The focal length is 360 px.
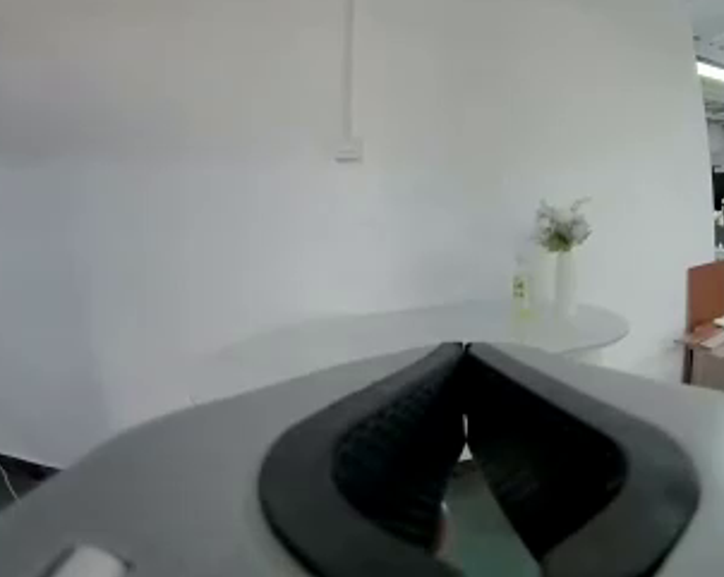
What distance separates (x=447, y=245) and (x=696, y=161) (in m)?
1.513

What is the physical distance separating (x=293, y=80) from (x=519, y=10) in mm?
995

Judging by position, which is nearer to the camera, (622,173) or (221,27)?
(221,27)

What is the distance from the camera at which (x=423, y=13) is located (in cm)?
109.7

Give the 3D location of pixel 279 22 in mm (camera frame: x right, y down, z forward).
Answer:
(-354, -916, 1090)

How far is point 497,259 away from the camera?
52.39 inches

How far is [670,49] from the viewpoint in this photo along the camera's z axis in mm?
1161

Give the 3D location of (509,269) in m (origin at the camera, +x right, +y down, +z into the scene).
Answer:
(0.565, -0.056, 1.343)

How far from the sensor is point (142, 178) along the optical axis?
1193 millimetres

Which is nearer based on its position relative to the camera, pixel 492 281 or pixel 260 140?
pixel 260 140

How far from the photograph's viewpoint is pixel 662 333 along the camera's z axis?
4.905 ft

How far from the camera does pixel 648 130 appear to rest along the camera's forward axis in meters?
1.253

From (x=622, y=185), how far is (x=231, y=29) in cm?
176.1

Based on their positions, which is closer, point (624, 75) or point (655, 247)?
point (624, 75)

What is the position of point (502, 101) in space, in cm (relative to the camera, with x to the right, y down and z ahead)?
(52.8, -71.5, 119.1)

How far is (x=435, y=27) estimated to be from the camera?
1.113m

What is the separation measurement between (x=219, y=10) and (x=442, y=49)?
0.859 m

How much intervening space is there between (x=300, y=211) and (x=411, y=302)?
507 mm

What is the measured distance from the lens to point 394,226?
4.196 feet

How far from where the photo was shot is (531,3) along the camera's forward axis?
1.095 m

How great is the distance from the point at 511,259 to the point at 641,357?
94.2 centimetres
